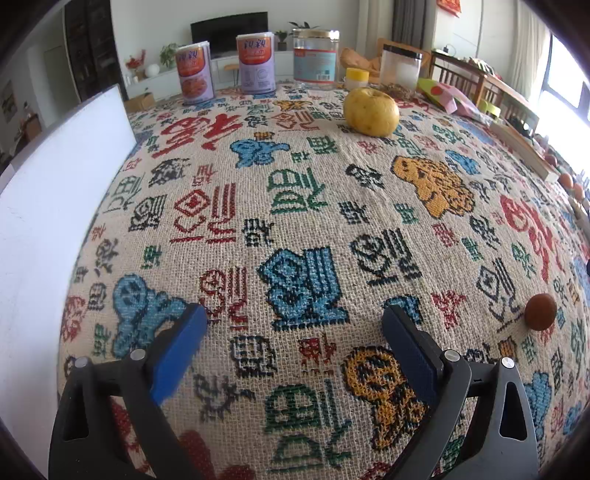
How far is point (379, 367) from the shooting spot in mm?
95

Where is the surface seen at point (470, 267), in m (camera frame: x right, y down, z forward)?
(0.128, 0.016, 0.127)

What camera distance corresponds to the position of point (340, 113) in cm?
27.6

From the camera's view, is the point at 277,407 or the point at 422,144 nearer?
the point at 277,407

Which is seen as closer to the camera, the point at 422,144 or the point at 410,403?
the point at 410,403

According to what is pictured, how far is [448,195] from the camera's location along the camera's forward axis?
0.17 m

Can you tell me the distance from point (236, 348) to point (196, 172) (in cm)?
16.0

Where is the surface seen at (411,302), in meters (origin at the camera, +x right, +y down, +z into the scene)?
(0.068, 0.034, 0.115)

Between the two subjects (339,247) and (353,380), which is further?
(339,247)

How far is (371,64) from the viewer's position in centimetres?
150.5

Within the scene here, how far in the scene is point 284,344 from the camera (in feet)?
0.34

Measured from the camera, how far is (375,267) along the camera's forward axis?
130 millimetres

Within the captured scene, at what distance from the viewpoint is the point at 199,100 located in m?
0.33

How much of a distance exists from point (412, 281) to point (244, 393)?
0.11 metres

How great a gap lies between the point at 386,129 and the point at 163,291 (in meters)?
0.26

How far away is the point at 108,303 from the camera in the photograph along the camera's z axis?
0.368 ft

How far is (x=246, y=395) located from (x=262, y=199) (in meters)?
0.13

